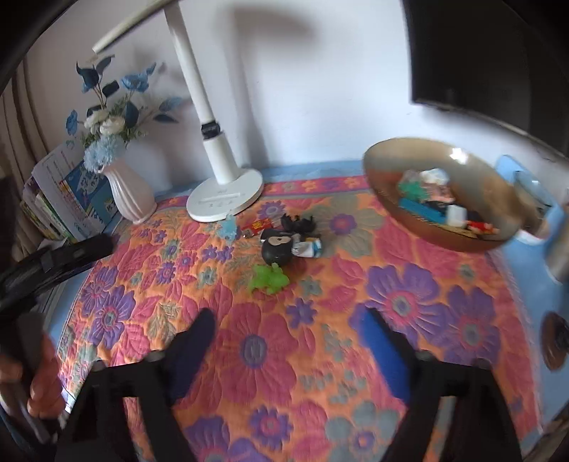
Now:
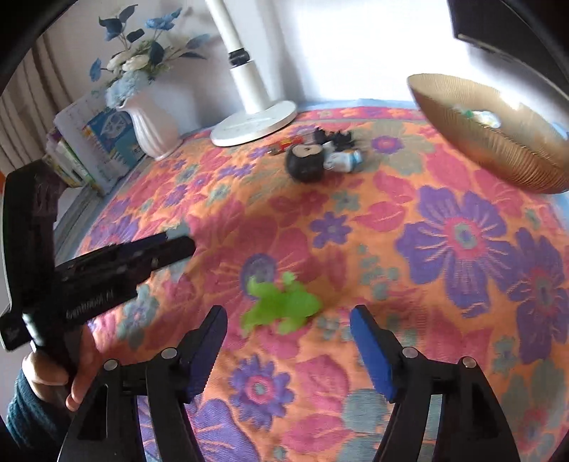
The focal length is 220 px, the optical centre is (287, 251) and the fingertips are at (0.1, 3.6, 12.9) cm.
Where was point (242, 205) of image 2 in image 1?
[230, 291]
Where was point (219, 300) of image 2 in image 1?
[228, 370]
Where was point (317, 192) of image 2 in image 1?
[288, 279]
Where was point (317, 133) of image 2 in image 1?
[284, 219]
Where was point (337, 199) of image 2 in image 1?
[304, 286]
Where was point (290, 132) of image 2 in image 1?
[259, 210]
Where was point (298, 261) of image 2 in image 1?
[281, 339]
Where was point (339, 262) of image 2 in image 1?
[310, 338]
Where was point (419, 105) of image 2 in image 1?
[370, 182]
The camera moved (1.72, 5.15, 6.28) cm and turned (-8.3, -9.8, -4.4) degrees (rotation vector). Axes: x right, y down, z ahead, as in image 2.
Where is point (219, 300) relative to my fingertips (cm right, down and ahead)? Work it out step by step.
Same point in image 1: (228, 370)
Lens distortion: too large to triangulate
Estimated depth ~ 15.2 cm
Right of the camera ~ -4.9 cm
Down from the camera ~ 3.5 cm
Offset = (right, down, depth) - fingertips = (-4.9, 3.5, 15.2) - (0.1, 3.6, 12.9) = (-5.0, -0.1, 2.3) cm
Between the fingers? no
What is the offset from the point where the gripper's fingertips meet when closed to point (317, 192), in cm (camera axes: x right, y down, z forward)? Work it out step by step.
Same point in image 1: (288, 279)
Lens distortion: small
Without the rotation = (288, 279) rotated by (8.3, 9.8, 4.4) degrees = (325, 249)
Disparity in y = 249 - 192 = 57 px
Pixels from centre = 249 - 251 = -2 px
Depth = (focal length * move down - pixels from centre * move ahead) / disparity = (220 * 5.15 - (-2) * 6.28) / 57 = (1133 - (-12.56)) / 57 = 1145.56 / 57 = 20.1 cm
Right of the camera ~ 2.8 cm
Down from the camera ~ -5.6 cm
Offset = (right, down, depth) - fingertips = (2.8, -5.6, 20.1) - (0.1, 3.6, 12.9) = (2.7, -9.2, 7.2) cm
Between the fingers? no
